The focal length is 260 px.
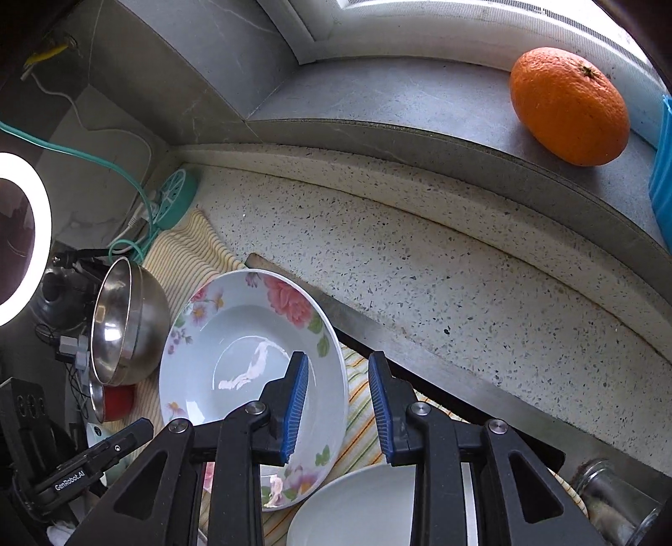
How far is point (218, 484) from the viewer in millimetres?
46

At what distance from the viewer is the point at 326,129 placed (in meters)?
0.18

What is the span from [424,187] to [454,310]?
90mm

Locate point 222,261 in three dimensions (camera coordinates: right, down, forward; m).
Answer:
(-0.132, -0.035, 0.276)

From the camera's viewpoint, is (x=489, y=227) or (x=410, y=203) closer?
(x=489, y=227)

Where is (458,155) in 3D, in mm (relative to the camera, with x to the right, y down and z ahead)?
(74, -83, 131)

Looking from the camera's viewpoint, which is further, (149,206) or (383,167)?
(149,206)

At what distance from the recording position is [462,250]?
18.6 cm

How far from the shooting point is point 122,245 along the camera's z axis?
34.1 cm

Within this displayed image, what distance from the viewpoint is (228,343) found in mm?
203

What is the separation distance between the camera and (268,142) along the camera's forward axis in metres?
0.24

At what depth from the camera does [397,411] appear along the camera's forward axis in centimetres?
7.8

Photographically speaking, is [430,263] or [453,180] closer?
[453,180]

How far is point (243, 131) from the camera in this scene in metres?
0.24

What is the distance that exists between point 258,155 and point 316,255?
0.451 ft

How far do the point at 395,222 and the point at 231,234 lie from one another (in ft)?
0.64

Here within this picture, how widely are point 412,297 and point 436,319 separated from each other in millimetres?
25

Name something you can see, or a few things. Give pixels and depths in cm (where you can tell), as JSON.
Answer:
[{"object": "small plain white dish", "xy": [361, 508], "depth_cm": 12.4}, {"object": "speckled counter", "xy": [420, 269], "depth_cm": 19.6}, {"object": "floral plate", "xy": [234, 361], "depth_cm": 19.8}, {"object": "orange", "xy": [567, 105]}, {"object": "window ledge", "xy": [420, 97]}]
